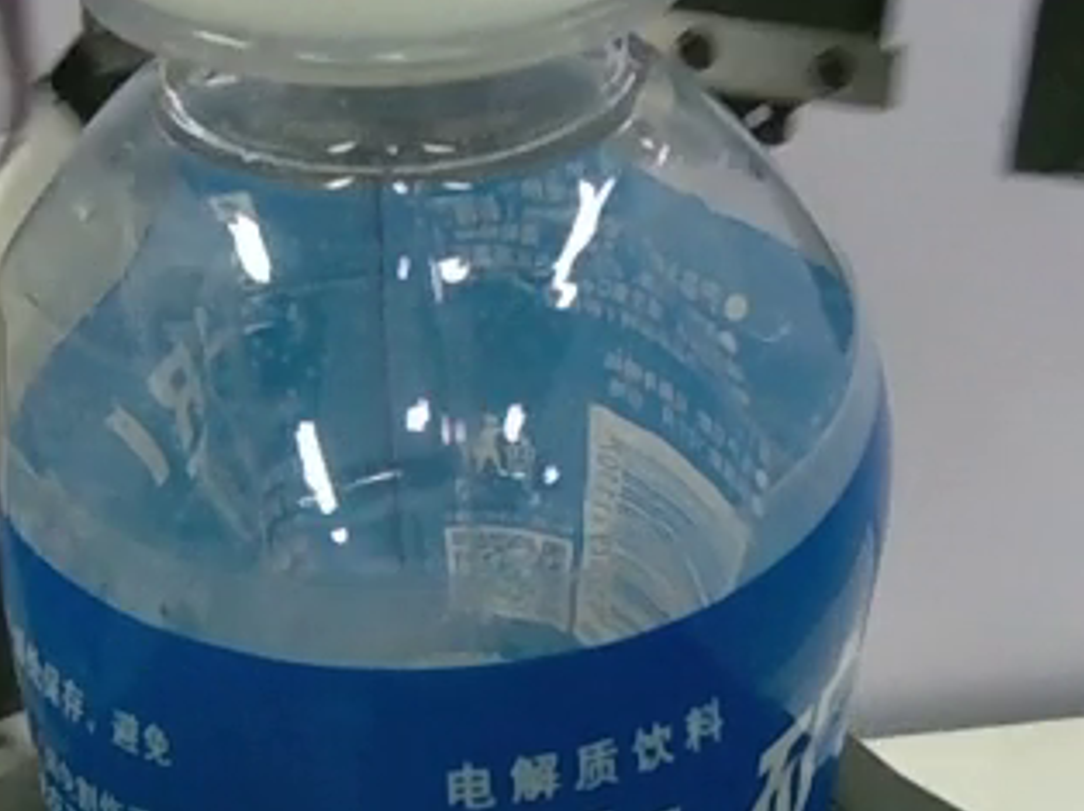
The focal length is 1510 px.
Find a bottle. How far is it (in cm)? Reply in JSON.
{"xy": [426, 712], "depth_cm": 7.5}
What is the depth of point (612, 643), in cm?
7.7
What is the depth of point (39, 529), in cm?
8.1
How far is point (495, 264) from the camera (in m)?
0.077
